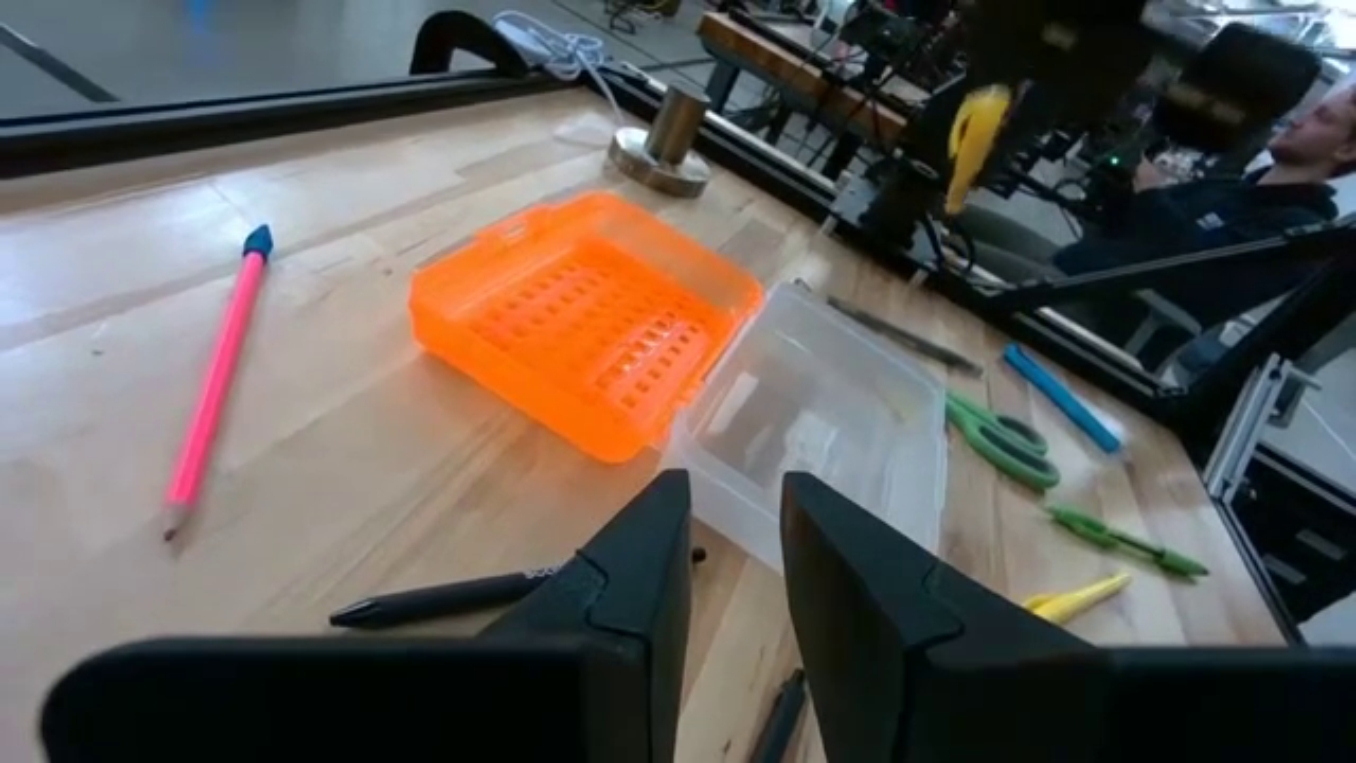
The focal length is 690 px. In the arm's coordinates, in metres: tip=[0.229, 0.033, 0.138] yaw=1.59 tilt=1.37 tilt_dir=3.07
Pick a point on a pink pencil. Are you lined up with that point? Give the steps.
Pink pencil: at (181, 494)
Spot straight below the gripper: below the picture
Gap right in the picture ~ -0.128 m
Gap up in the picture ~ 0.082 m
Picture right, in the arm's axes = (cos(yaw), sin(yaw)) = (cos(1.59), sin(1.59)) = (-0.019, 1.000)
Picture up, in the arm's axes = (-sin(yaw), cos(yaw)) = (-1.000, -0.019)
Move = gap right * picture right + gap up * picture up = -0.128 * (-0.019, 1.000) + 0.082 * (-1.000, -0.019) = (-0.080, -0.130) m
New position = tip + move = (0.229, 0.033) + (-0.080, -0.130) = (0.149, -0.097) m
Distance to move = sqrt((-0.080)**2 + (-0.130)**2) = 0.153 m
Lined up (within 0.02 m)? 0.153 >= 0.02, so no
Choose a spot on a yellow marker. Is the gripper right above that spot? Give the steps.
Yellow marker: at (982, 113)
Spot straight below the gripper: below the picture
Gap right in the picture ~ 0.105 m
Gap up in the picture ~ 0.238 m
Picture right, in the arm's axes = (cos(yaw), sin(yaw)) = (cos(1.59), sin(1.59)) = (-0.019, 1.000)
Picture up, in the arm's axes = (-sin(yaw), cos(yaw)) = (-1.000, -0.019)
Move = gap right * picture right + gap up * picture up = 0.105 * (-0.019, 1.000) + 0.238 * (-1.000, -0.019) = (-0.240, 0.100) m
New position = tip + move = (0.229, 0.033) + (-0.240, 0.100) = (-0.011, 0.133) m
Distance to move = sqrt((-0.240)**2 + 0.100**2) = 0.260 m
Lined up (within 0.02 m)? 0.260 >= 0.02, so no
